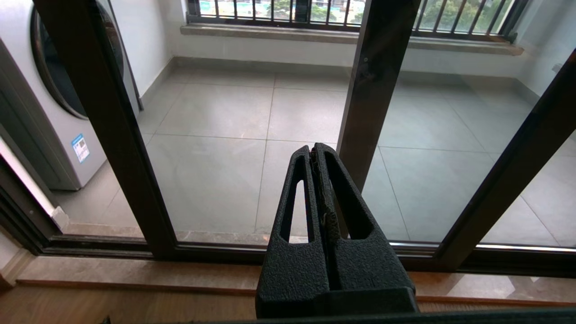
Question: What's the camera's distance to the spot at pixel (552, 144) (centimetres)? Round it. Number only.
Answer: 46

